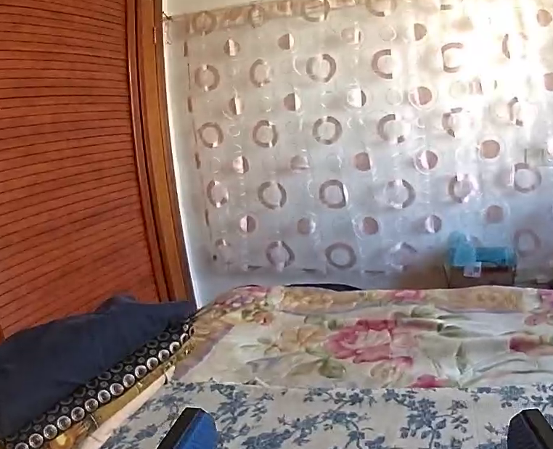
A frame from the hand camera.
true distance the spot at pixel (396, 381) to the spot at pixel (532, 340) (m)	0.40
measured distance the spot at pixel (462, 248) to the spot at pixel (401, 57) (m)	0.94
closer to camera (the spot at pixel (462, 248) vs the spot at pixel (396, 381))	spot at pixel (396, 381)
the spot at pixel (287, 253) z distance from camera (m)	2.36
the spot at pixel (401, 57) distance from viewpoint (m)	1.99
